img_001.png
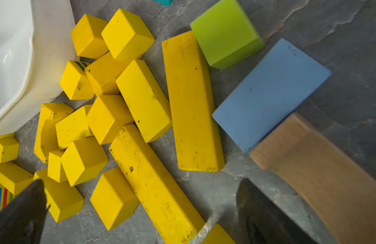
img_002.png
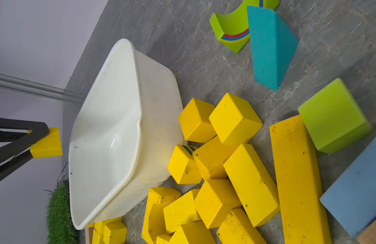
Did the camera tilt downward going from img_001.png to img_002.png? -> no
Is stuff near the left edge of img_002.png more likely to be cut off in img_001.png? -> yes
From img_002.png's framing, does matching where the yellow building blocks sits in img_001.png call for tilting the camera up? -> no
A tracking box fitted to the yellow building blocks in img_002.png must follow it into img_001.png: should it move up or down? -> up
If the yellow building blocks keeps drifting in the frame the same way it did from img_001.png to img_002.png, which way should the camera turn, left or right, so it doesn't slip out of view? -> right
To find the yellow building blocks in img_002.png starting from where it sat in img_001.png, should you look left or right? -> right
